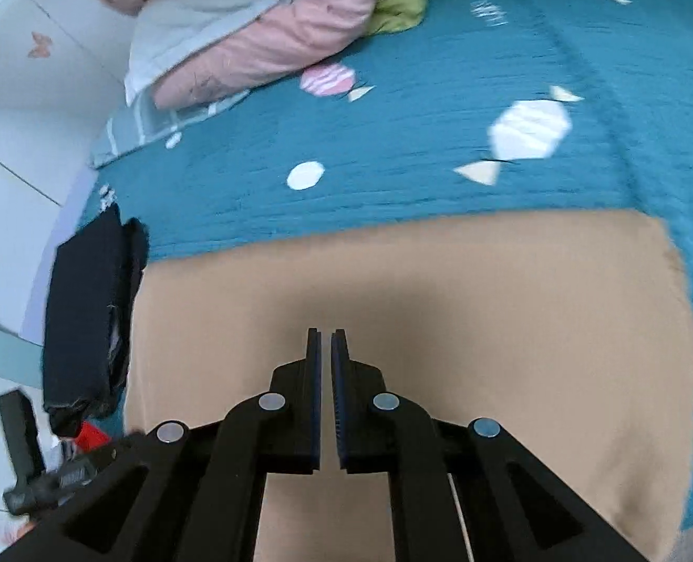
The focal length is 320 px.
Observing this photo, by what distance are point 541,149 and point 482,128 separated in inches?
2.65

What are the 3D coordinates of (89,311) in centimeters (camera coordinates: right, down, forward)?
(-35.5, 5.0, 34.5)

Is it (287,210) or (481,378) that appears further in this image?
(287,210)

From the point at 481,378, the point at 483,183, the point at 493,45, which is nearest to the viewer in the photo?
the point at 481,378

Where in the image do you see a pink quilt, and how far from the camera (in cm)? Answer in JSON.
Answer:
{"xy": [301, 26], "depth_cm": 32.6}

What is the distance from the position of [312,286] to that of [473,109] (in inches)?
10.12

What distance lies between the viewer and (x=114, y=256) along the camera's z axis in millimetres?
354

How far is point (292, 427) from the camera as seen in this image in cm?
7.4

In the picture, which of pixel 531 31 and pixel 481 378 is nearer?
pixel 481 378

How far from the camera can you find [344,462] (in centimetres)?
6.7

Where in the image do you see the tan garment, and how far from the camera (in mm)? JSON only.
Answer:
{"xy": [424, 284], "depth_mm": 241}

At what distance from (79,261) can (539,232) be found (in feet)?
1.955

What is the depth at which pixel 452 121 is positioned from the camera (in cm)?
30.6

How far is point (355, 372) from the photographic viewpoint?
97 mm

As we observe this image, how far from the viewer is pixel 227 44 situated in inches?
14.10

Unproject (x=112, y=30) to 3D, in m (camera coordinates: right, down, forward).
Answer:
(-0.649, -0.706, 0.514)

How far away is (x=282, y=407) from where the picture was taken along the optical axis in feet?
0.253

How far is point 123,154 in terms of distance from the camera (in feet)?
1.858

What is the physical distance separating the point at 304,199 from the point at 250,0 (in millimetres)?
321
